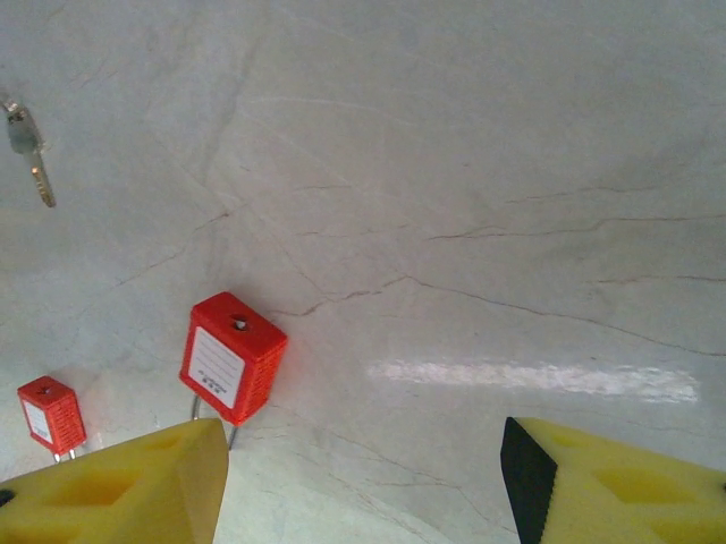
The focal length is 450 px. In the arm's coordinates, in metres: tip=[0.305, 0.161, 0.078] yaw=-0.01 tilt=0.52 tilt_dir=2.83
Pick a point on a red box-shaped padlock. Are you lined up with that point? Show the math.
Red box-shaped padlock: pixel (233, 357)
Spot straight below the gripper: (460, 324)
Error right in the image ≈ -0.087 m
Error up in the image ≈ -0.026 m
Image right, in the arm's axes = (cos(yaw), sin(yaw)) = (cos(-0.01), sin(-0.01)) = (1.000, -0.010)
Image up, in the arm's axes = (-sin(yaw), cos(yaw)) = (0.010, 1.000)
Move = error right × image right + error up × image up = -0.087 × (1.000, -0.010) + (-0.026) × (0.010, 1.000) = (-0.087, -0.025) m
Goal = tip + move = (0.305, 0.161) + (-0.087, -0.025) = (0.218, 0.136) m
Distance to move = √((-0.087)² + (-0.025)²) = 0.091 m
Lined up (within 0.02 m)? 0.091 ≥ 0.02, so no
